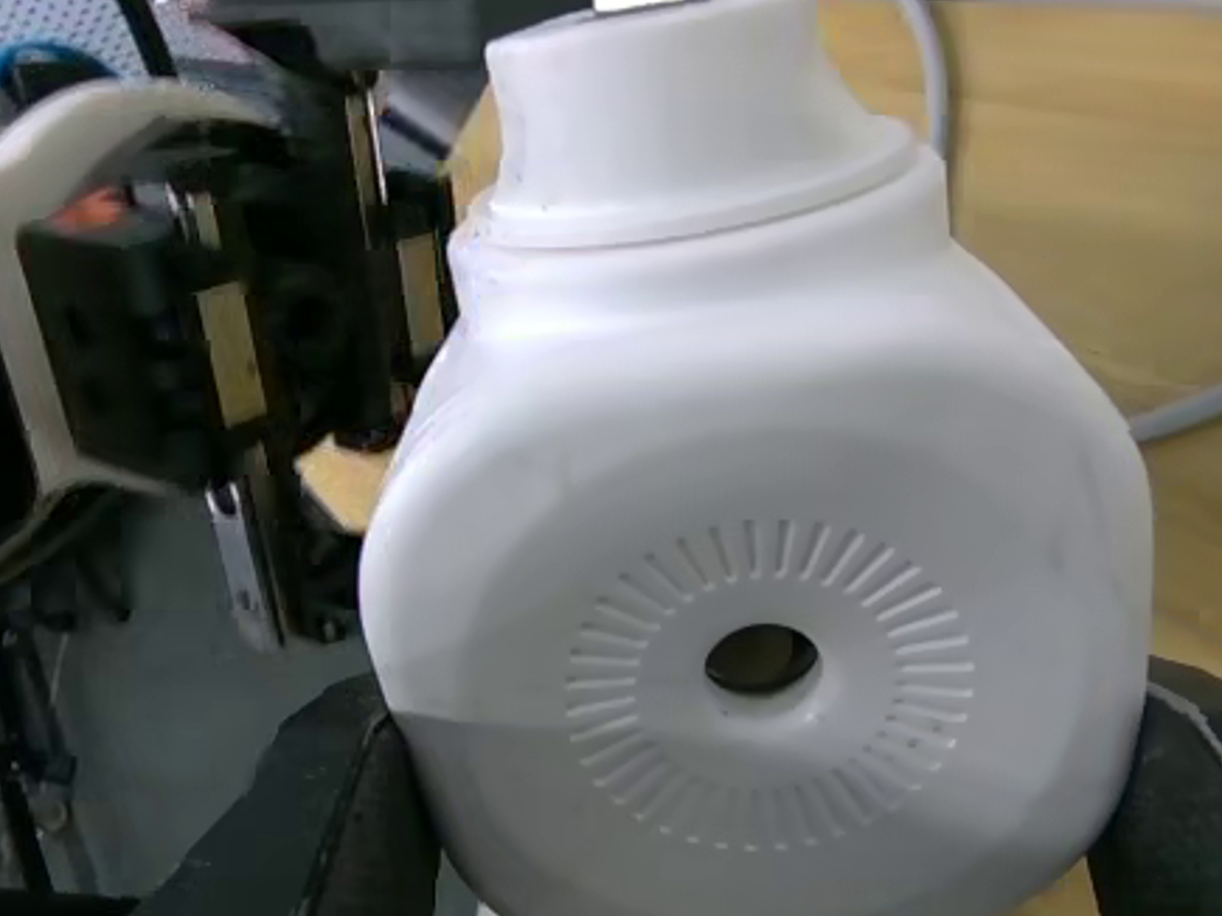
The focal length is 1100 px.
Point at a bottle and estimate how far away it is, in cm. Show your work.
Location: (757, 563)
Edges: (376, 526), (1121, 421)
Size in pixels = sqrt((1121 - 376)^2 + (526 - 421)^2) = 752 px
Physical size: about 5.1 cm
Depth = focal length * physical size / size in pixels = 1100 * 5.1 / 752 = 7.5 cm
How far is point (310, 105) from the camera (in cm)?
16.4
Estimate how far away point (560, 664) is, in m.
0.08
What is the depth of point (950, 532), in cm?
7.3
